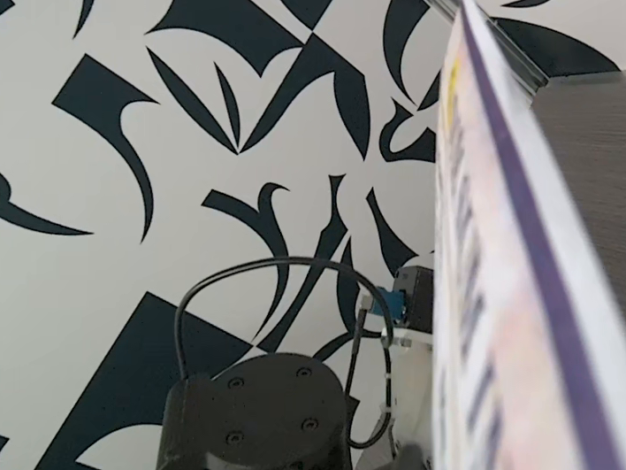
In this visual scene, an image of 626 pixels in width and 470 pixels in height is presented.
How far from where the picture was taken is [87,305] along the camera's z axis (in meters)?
0.691

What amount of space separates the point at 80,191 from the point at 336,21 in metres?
0.323

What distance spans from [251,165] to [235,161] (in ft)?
0.059

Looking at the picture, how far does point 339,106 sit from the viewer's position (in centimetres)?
73.5

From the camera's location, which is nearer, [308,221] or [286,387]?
[286,387]

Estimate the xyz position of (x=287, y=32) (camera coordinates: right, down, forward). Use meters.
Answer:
(-0.028, -0.223, 0.700)

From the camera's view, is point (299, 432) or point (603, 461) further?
point (299, 432)

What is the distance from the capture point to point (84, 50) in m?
0.643

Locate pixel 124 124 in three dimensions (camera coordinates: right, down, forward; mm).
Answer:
(-187, -111, 667)

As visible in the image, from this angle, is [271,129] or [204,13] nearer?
[204,13]

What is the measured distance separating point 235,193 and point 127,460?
28.1 cm

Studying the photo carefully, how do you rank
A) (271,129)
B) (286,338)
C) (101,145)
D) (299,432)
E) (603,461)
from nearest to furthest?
(603,461)
(299,432)
(101,145)
(271,129)
(286,338)

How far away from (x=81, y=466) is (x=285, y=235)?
11.41 inches

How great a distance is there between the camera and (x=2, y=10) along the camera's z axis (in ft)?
2.028

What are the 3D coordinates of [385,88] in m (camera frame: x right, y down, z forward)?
(0.093, -0.176, 0.750)

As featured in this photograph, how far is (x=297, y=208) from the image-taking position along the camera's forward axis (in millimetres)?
741

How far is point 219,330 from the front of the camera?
74.4 cm

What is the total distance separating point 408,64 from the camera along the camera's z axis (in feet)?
2.474

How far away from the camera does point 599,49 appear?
0.649 m

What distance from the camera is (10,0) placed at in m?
0.618

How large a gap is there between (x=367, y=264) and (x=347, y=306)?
5.4cm

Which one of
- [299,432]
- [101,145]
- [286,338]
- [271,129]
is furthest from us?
[286,338]

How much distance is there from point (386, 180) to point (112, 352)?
0.347 m
